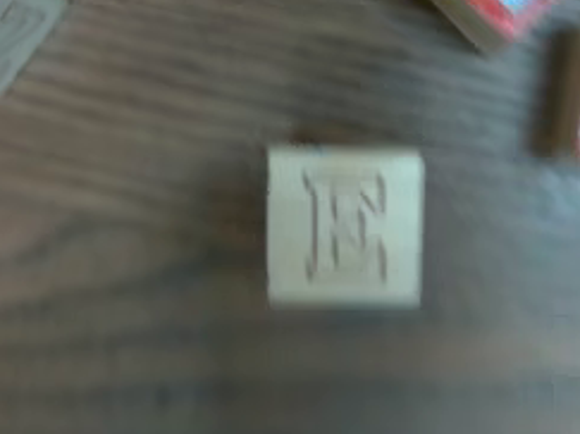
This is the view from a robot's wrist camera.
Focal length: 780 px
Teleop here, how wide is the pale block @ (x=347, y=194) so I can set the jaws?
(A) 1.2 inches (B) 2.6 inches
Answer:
(A)
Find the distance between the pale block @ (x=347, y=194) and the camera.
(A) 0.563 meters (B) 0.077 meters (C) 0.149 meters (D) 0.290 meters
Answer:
(C)
